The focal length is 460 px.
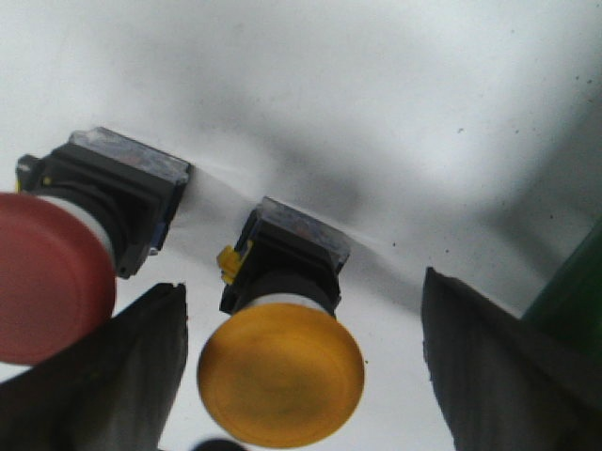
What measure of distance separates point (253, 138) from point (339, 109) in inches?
1.25

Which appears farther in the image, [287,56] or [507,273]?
[507,273]

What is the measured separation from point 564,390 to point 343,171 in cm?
10.9

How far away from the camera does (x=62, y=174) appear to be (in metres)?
0.126

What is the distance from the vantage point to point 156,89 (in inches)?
6.17

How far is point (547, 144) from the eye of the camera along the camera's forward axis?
6.53 inches

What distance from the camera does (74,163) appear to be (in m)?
0.128

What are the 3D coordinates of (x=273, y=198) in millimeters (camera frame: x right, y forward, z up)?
(-11, 171, 2)

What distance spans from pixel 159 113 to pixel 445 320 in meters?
0.113

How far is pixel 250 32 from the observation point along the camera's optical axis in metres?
0.151

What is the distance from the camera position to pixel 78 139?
141mm

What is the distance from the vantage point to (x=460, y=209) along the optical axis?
17.3 cm

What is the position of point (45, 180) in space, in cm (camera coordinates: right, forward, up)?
(-7.0, 12.7, 0.7)

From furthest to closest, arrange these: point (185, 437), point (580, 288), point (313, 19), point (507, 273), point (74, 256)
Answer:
point (185, 437), point (507, 273), point (313, 19), point (580, 288), point (74, 256)

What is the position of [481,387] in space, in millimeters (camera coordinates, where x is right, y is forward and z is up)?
(36, 93, -37)

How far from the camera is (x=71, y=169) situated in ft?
0.411

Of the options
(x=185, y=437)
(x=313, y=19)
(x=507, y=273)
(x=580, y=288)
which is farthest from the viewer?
(x=185, y=437)

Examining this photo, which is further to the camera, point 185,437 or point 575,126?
point 185,437

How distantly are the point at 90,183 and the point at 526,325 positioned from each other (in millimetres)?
109

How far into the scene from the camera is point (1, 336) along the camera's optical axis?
0.320ft

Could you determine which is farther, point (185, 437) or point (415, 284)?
point (185, 437)

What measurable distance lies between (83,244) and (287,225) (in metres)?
0.072

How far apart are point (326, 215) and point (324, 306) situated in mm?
63
